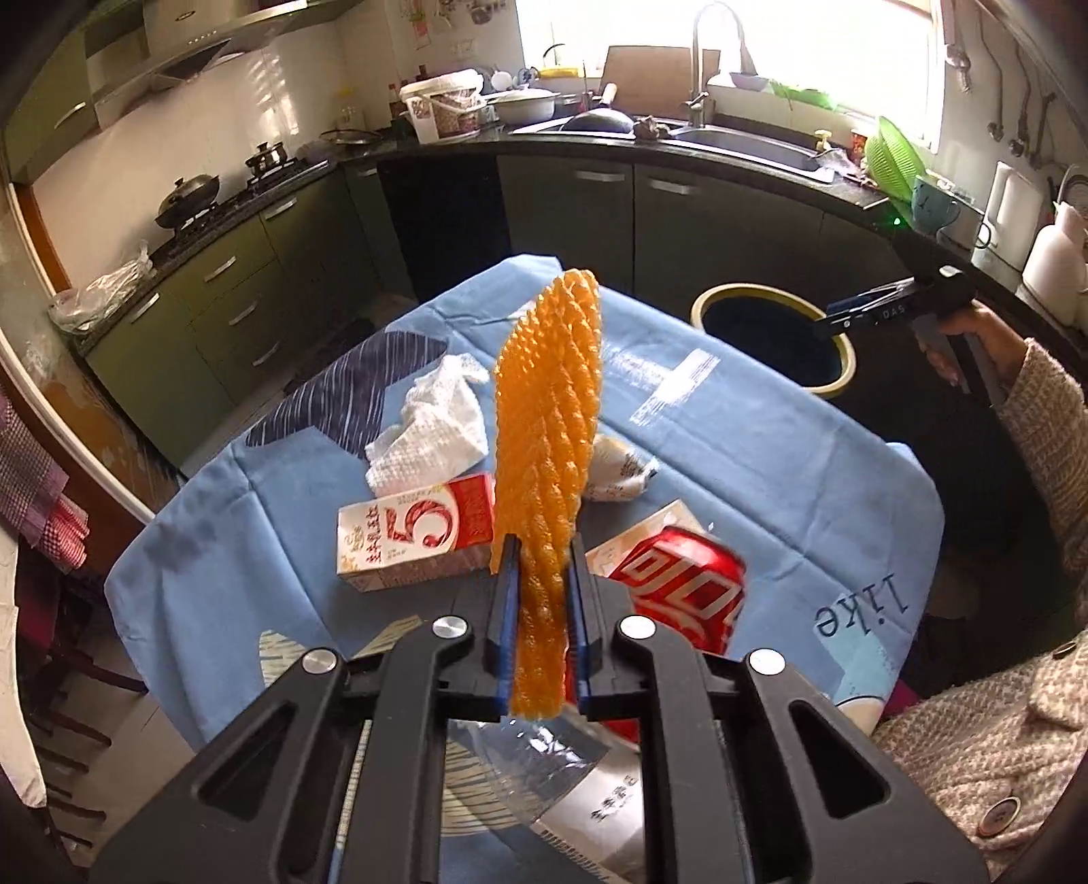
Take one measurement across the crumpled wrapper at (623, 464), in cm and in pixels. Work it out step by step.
Physical size ≈ 3.9 cm
Opposite edges: (616, 502), (628, 444)
Size in the image = √((628 − 616)² + (502 − 444)²) = 59 px
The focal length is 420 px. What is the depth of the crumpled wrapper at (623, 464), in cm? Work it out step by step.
Depth = focal length × physical size / size in the image = 420 × 3.9 / 59 = 27.8 cm
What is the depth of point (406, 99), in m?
0.876
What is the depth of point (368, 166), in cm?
121.4
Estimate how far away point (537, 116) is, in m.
1.005
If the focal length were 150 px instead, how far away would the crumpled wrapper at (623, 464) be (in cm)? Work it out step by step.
Depth = focal length × physical size / size in the image = 150 × 3.9 / 59 = 9.9 cm
